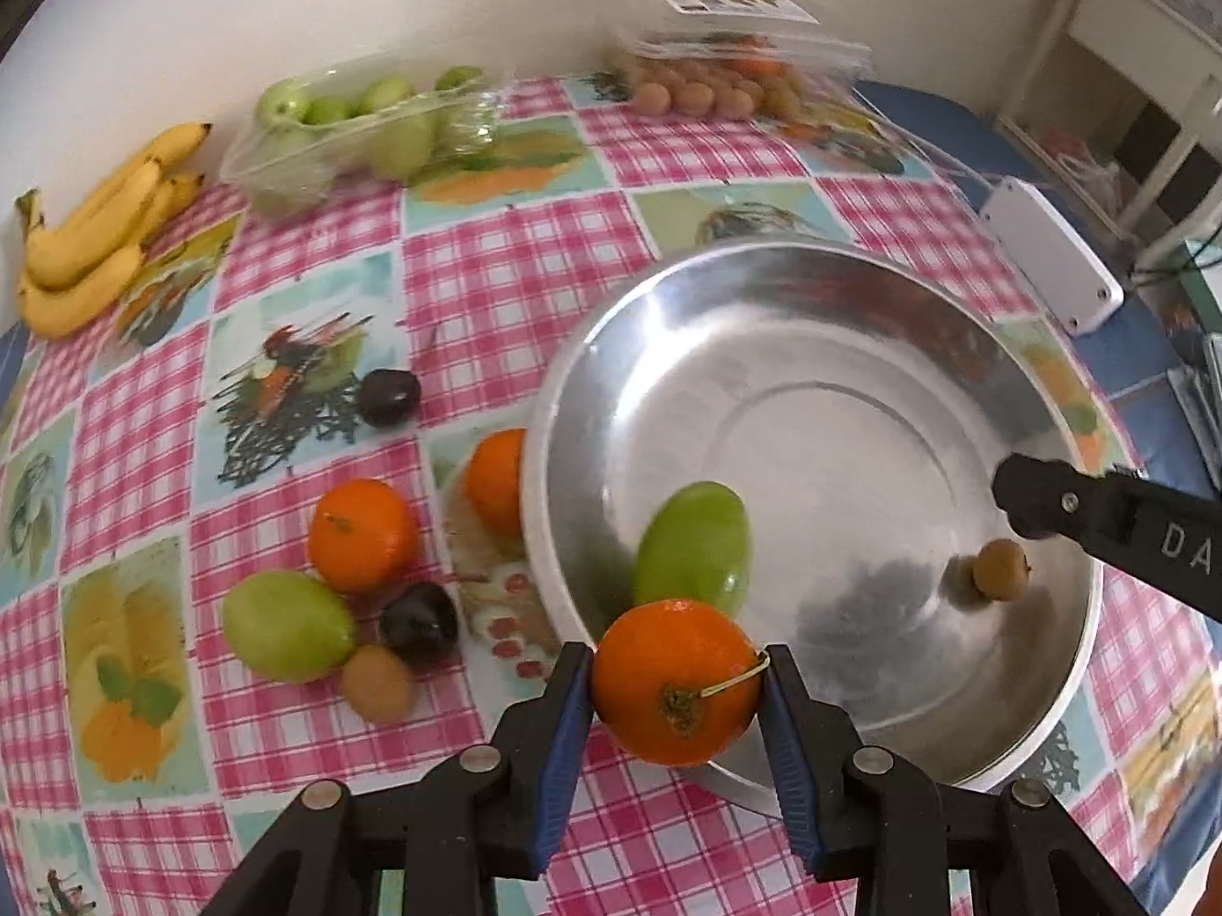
In three-dimensional space, how far apart are the metal bowl at <803, 373> and the orange at <676, 648>? Measure in centimetres. Round it.
17
In three-dimensional space, how far apart are the brown fruit at <999, 568> and the green fruit at <696, 548>? Measure in centimetres. Round it.
13
Confirm or deny: the orange at <676, 648> is wider than 5 centimeters. Return a boolean.
False
